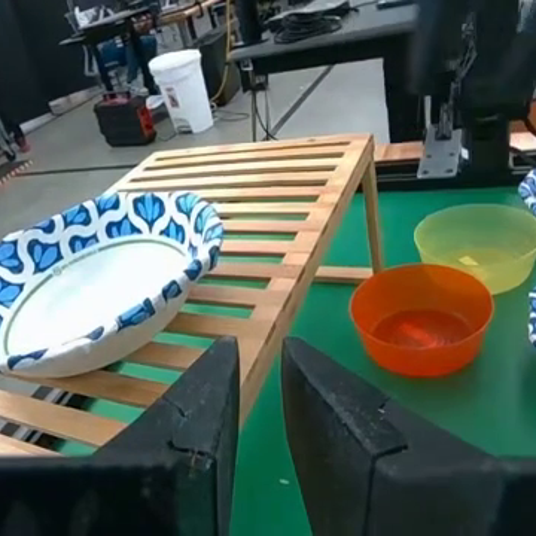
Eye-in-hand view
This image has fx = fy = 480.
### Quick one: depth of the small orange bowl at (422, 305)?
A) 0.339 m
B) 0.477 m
B

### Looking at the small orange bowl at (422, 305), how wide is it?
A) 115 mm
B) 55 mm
A

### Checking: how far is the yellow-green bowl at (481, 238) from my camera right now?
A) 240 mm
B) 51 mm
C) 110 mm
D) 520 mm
D

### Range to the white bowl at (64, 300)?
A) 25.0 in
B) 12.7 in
B

